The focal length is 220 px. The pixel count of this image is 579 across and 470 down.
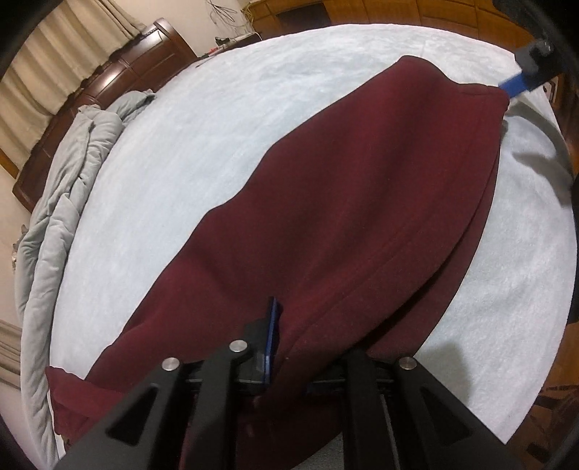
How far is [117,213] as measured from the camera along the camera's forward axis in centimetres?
34.8

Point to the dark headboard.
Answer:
(108, 79)

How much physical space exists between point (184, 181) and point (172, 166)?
0.08 m

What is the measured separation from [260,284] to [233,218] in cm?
6.0

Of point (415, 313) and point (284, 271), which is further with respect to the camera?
point (284, 271)

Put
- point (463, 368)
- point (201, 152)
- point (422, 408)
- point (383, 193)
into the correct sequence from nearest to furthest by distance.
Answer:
point (422, 408), point (463, 368), point (383, 193), point (201, 152)

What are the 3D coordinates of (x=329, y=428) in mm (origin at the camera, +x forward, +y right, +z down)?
(92, 22, 101)

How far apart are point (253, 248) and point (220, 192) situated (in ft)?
0.32

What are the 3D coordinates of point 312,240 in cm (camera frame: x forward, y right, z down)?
(13.7, 1.4, -0.4)

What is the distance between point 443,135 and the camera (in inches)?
4.82

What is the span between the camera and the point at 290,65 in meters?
0.32

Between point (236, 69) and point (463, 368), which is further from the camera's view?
point (236, 69)

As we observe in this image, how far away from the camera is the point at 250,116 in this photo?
269 millimetres

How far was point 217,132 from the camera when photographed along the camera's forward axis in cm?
29.3

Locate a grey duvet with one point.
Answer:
(68, 173)

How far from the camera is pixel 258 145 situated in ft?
0.73

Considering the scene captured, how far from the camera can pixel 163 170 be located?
32.4 cm

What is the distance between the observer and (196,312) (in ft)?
0.49

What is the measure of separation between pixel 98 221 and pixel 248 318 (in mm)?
531
